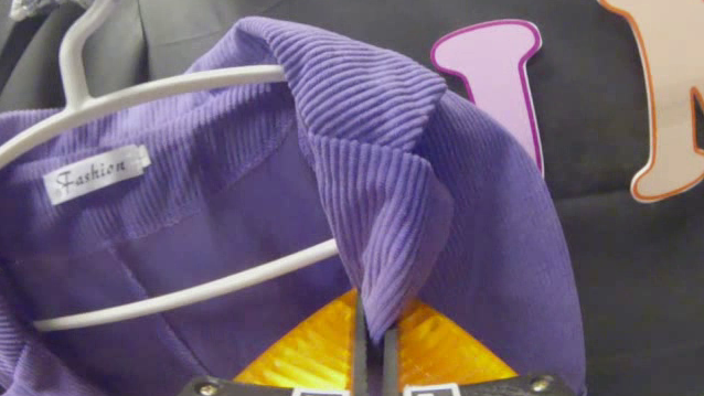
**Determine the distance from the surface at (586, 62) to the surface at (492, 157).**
27.8 centimetres

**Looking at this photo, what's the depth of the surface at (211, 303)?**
16.3 centimetres

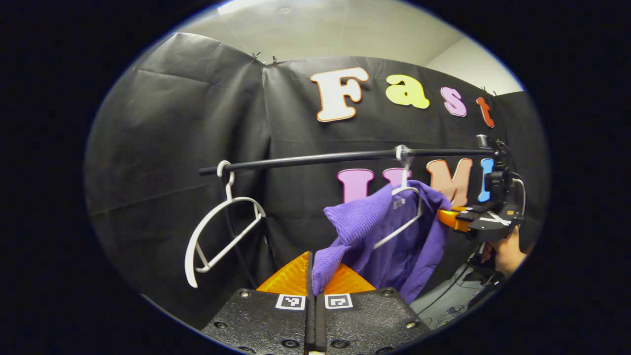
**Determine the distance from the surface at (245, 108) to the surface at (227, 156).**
23.9 centimetres

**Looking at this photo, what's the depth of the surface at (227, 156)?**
44.5 centimetres

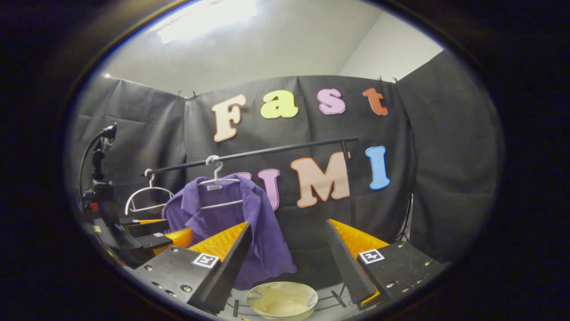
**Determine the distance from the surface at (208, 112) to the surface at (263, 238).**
100.7 centimetres

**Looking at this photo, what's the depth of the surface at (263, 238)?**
49.3 centimetres

